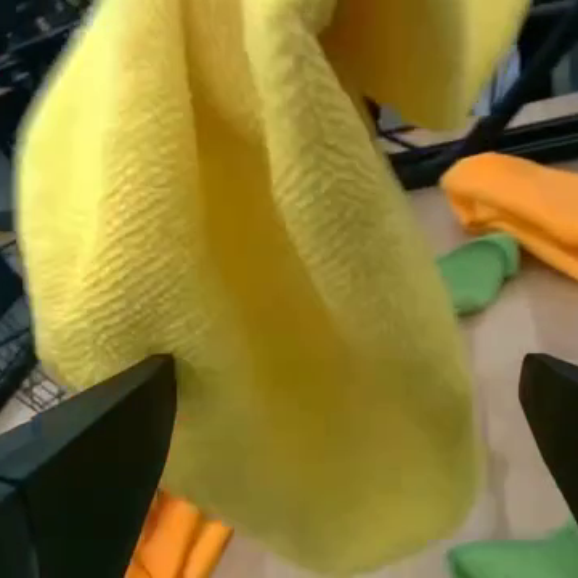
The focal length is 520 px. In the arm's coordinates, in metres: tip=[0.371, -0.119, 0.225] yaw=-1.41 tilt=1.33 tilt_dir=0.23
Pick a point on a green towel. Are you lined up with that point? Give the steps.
Green towel: pixel (557, 546)
Going straight down, the gripper lands at: (378, 466)
Error right in the picture ≈ 0.069 m
Error up in the picture ≈ 0.074 m (as if seen from straight overhead; perspective puts the point's pixel below the landing spot)
Picture right, in the arm's axes = (cos(yaw), sin(yaw)) = (cos(-1.41), sin(-1.41)) = (0.160, -0.987)
Picture up, in the arm's axes = (-sin(yaw), cos(yaw)) = (0.987, 0.160)
Move = error right × picture right + error up × picture up = 0.069 × (0.160, -0.987) + 0.074 × (0.987, 0.160) = (0.084, -0.056) m
New position = tip + move = (0.371, -0.119) + (0.084, -0.056) = (0.455, -0.175) m
Distance to move = √(0.084² + (-0.056)²) = 0.101 m
Lined up (within 0.02 m)? 0.101 ≥ 0.02, so no
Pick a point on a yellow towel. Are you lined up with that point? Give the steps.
Yellow towel: pixel (225, 249)
Going straight down, the gripper lands at: (378, 466)
Error right in the picture ≈ -0.018 m
Error up in the picture ≈ 0.015 m
Picture right, in the arm's axes = (cos(yaw), sin(yaw)) = (cos(-1.41), sin(-1.41)) = (0.160, -0.987)
Picture up, in the arm's axes = (-sin(yaw), cos(yaw)) = (0.987, 0.160)
Move = error right × picture right + error up × picture up = -0.018 × (0.160, -0.987) + 0.015 × (0.987, 0.160) = (0.012, 0.020) m
New position = tip + move = (0.371, -0.119) + (0.012, 0.020) = (0.383, -0.099) m
Distance to move = √(0.012² + 0.020²) = 0.023 m
Lined up (within 0.02 m)? 0.023 ≥ 0.02, so no
